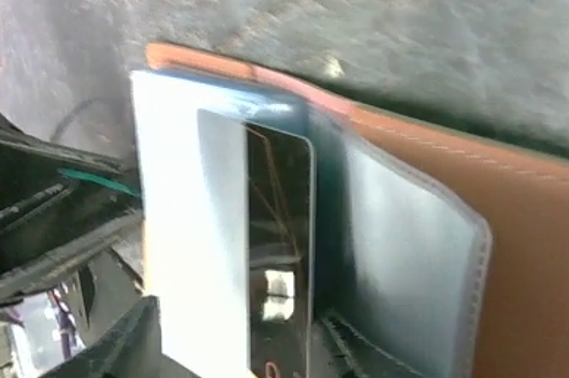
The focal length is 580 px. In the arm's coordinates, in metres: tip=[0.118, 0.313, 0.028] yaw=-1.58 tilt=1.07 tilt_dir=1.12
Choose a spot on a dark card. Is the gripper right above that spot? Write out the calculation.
Dark card: pixel (280, 271)
Spot straight below the gripper: (248, 305)
Gap right in the image ≈ 0.012 m
Gap up in the image ≈ 0.016 m
Image right, in the arm's axes = (cos(yaw), sin(yaw)) = (cos(-1.58), sin(-1.58)) = (-0.009, -1.000)
Image up, in the arm's axes = (-sin(yaw), cos(yaw)) = (1.000, -0.009)
Move = gap right · image right + gap up · image up = 0.012 · (-0.009, -1.000) + 0.016 · (1.000, -0.009) = (0.016, -0.012) m
New position = tip + move = (0.118, 0.313) + (0.016, -0.012) = (0.134, 0.301) m
Length of the move = √(0.016² + (-0.012)²) = 0.02000 m
Lined up (within 0.02 m)? 0.02000 ≥ 0.02, so no
